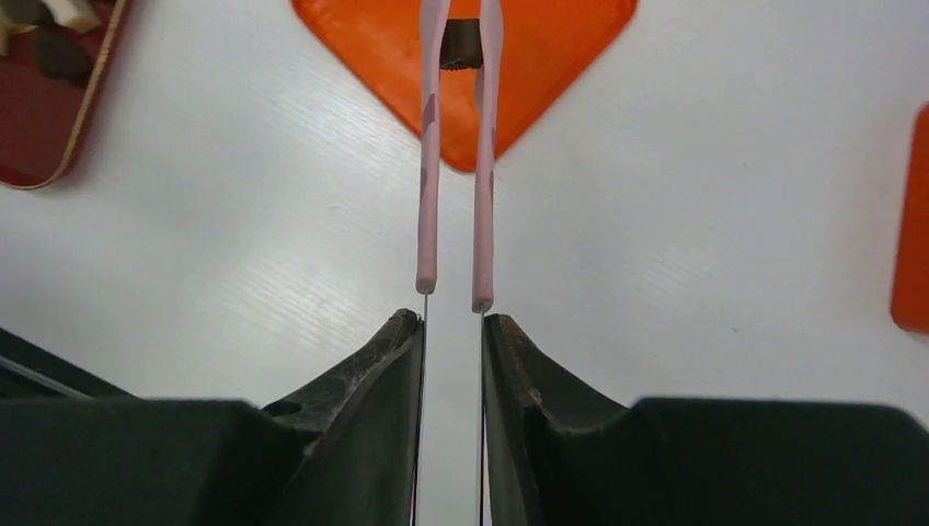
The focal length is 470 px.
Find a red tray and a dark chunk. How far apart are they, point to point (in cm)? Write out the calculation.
Red tray: at (46, 106), depth ≈ 32.0 cm
Dark chunk: at (62, 59), depth ≈ 31.0 cm
Difference in the image plane ≈ 3.4 cm
Depth difference = 32.0 - 31.0 = 1.0 cm
Total distance = √(difference in the image plane² + depth difference²) = √(3.4² + 1.0²) = 3.5 cm
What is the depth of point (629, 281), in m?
0.359
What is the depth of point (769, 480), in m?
0.030
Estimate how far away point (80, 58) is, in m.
0.313
